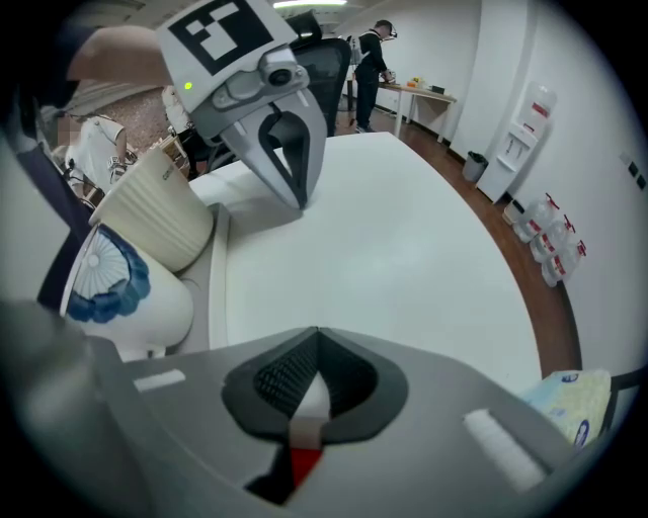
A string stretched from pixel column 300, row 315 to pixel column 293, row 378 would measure 4.7 cm.
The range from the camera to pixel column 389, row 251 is 13.2 cm.
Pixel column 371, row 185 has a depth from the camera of 17.9 cm.
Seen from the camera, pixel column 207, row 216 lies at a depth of 13.7 cm.
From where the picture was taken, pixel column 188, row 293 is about 11.3 cm away.
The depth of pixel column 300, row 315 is 11.4 cm.
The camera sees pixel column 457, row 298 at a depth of 10.3 cm.
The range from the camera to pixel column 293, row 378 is 7.6 cm.
